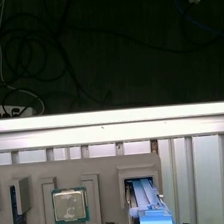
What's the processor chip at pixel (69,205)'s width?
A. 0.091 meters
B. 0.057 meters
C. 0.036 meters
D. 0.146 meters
C
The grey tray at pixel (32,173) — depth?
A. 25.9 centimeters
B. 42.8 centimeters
A
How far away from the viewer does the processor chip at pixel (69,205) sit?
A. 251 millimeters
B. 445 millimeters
A
